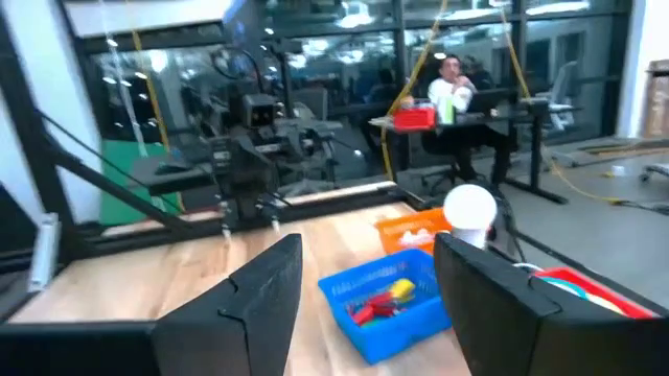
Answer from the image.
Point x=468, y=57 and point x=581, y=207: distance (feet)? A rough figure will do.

7 ft

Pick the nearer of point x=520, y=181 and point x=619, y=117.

point x=520, y=181

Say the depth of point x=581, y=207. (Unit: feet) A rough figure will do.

9 ft

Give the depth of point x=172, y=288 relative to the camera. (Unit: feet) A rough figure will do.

2 ft

